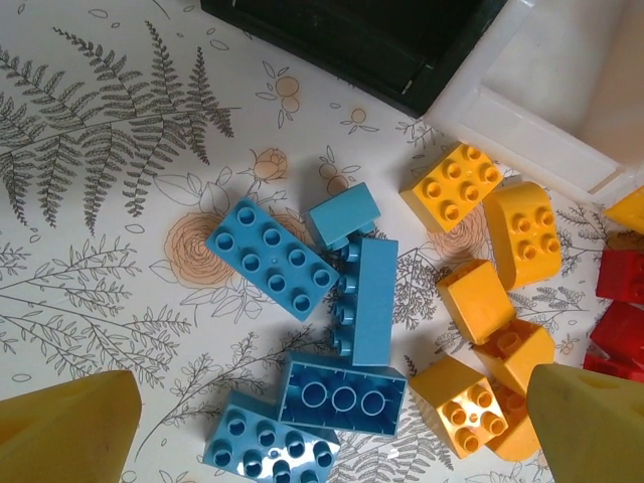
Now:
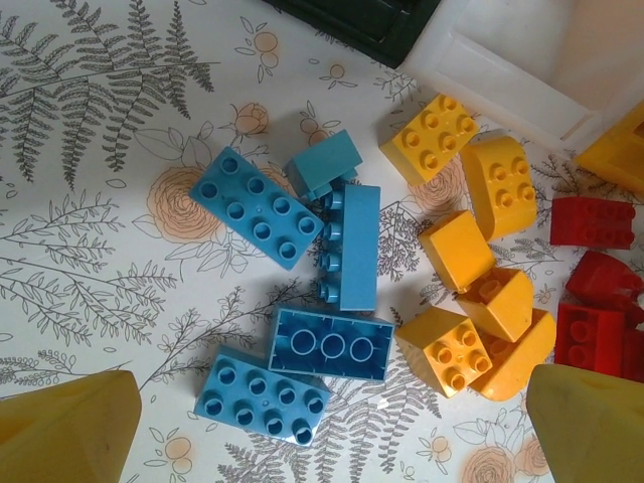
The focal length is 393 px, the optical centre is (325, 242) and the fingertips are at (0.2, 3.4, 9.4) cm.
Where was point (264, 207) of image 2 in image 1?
[279, 258]
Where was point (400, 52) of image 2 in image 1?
[424, 104]
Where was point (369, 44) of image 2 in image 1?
[391, 95]
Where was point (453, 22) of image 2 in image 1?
[479, 77]
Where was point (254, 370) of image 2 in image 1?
[264, 421]
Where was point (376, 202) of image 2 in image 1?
[394, 254]
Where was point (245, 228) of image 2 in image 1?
[260, 280]
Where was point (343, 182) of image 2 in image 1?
[360, 235]
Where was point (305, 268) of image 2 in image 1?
[319, 315]
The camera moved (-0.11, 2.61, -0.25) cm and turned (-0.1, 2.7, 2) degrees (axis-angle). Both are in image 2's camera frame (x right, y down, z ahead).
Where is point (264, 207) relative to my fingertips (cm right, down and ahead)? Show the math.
Match in image 1: (279, 258)
Lens distortion: small
Without the rotation = (279, 258) rotated by (0.1, -2.7, -2) degrees = (261, 259)
Parallax in y = 259 - 207 = 52 px
Pixels from centre = 259 - 242 = 17 px
Depth = (focal length · move down - pixels from centre · move ahead) / parallax = (393 · 2.61 - 17 · (-0.25)) / 52 = (1025.73 - (-4.25)) / 52 = 1029.98 / 52 = 19.8 cm
Right of the camera = (x - centre x) · depth / focal length = (264 - 325) · 19.8 / 393 = -3.1 cm
Down from the camera = (y - centre y) · depth / focal length = (207 - 242) · 19.8 / 393 = -1.8 cm
Offset = (right, down, depth) - fingertips = (-3.1, -1.8, 19.8) - (0.2, 3.4, 9.4) = (-3.3, -5.2, 10.4) cm
Would the fingertips close on that exact spot? no
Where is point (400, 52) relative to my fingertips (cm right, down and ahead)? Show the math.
Match in image 1: (424, 104)
Lens distortion: small
Without the rotation = (424, 104) rotated by (0.1, -2.7, -2) degrees = (400, 102)
Parallax in y = 102 - 52 = 50 px
Pixels from centre = 102 - 242 = -140 px
Depth = (focal length · move down - pixels from centre · move ahead) / parallax = (393 · 2.61 - (-140) · (-0.25)) / 50 = (1025.73 - 35) / 50 = 990.73 / 50 = 19.8 cm
Right of the camera = (x - centre x) · depth / focal length = (400 - 325) · 19.8 / 393 = 3.8 cm
Down from the camera = (y - centre y) · depth / focal length = (52 - 242) · 19.8 / 393 = -9.6 cm
Offset = (right, down, depth) - fingertips = (3.8, -9.6, 19.8) - (0.2, 3.4, 9.4) = (3.6, -13.0, 10.4) cm
Would the fingertips close on that exact spot? no
